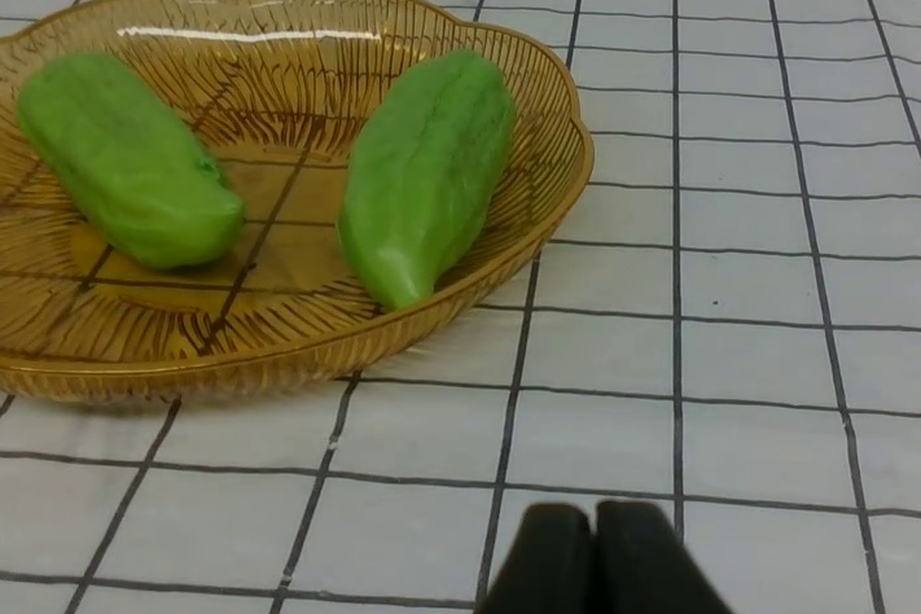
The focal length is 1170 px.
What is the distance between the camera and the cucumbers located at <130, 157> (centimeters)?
36.4 centimeters.

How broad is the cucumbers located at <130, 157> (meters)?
0.045 meters wide.

